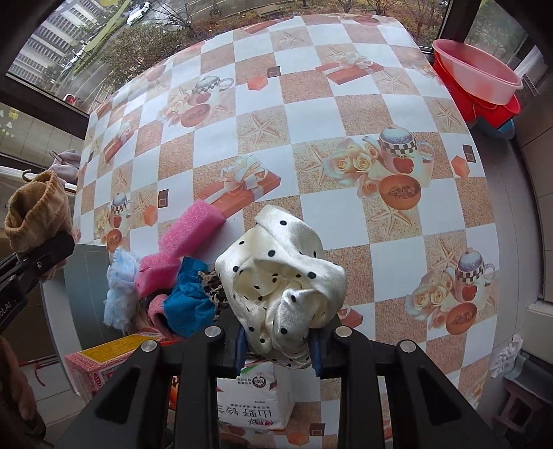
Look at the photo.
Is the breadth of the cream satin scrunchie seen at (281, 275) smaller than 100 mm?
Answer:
yes
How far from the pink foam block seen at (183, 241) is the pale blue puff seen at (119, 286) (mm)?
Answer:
113
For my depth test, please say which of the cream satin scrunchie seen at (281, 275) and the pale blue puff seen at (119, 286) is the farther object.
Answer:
pale blue puff
